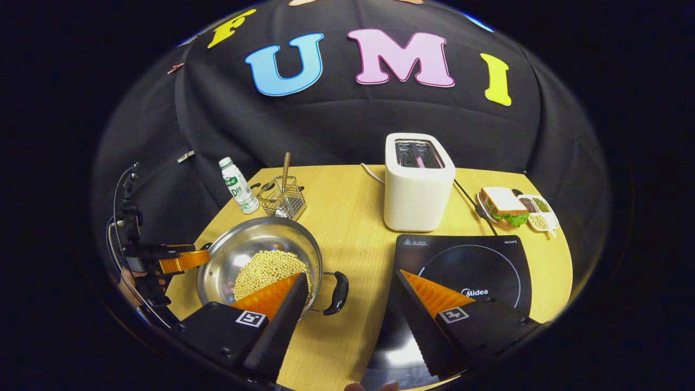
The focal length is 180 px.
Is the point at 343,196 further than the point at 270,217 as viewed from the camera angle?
Yes

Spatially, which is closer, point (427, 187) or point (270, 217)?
point (427, 187)

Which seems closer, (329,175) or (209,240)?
(209,240)

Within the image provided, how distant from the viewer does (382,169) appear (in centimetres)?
58.3

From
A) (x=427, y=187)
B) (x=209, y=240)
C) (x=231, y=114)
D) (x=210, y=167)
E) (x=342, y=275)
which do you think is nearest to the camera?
(x=342, y=275)

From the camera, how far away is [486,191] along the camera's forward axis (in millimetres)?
366

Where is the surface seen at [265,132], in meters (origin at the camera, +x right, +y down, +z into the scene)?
(-0.349, -0.331, 0.641)

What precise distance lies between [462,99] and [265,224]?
0.798 metres

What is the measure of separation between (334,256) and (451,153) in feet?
2.181

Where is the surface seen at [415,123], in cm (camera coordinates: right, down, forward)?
(25.9, -33.6, 57.6)

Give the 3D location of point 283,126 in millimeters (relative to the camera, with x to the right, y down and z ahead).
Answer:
(-264, -343, 630)

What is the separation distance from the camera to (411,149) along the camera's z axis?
35.1cm

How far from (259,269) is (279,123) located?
24.34 inches

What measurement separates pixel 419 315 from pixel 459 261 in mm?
212

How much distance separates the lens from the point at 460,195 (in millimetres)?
426

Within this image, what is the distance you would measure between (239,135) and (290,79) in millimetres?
362

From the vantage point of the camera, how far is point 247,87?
481mm

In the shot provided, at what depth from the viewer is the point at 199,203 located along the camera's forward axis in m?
0.743

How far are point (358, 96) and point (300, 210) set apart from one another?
49.1 cm

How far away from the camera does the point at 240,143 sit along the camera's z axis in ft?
2.161

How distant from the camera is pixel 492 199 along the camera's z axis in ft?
1.105

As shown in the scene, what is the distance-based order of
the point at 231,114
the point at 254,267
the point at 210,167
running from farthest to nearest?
the point at 210,167, the point at 231,114, the point at 254,267

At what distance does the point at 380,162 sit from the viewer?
0.723 meters
